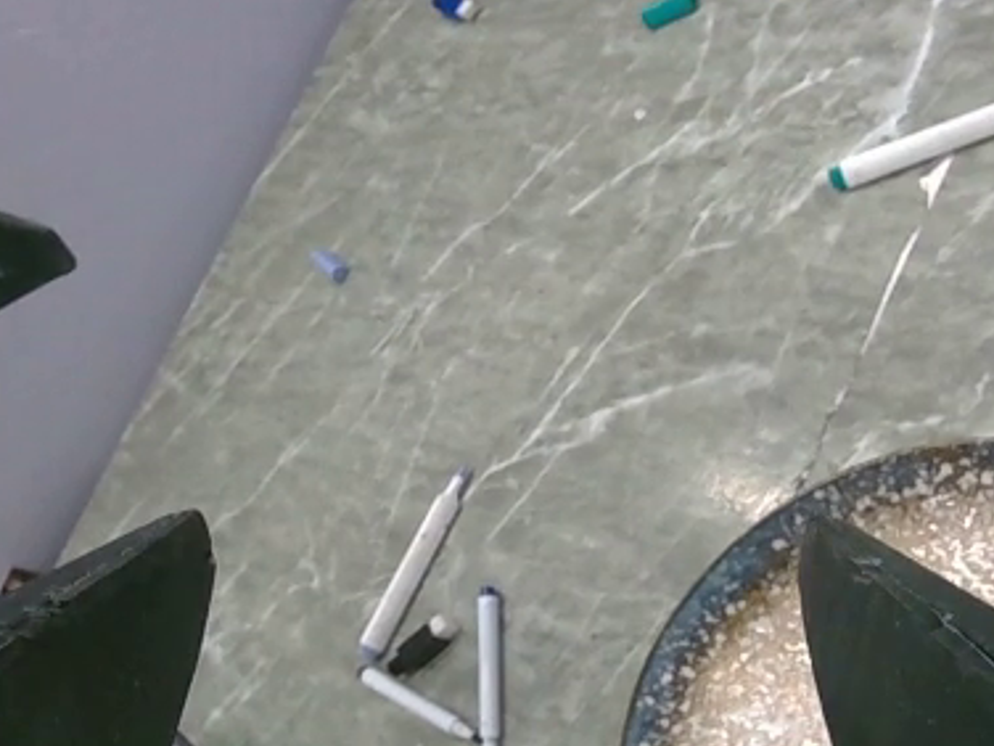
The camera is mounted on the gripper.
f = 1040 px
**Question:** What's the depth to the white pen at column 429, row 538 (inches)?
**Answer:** I'd say 21.4 inches.

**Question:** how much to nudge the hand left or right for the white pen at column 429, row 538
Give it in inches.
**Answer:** 2.0 inches to the left to line up with the white pen at column 429, row 538.

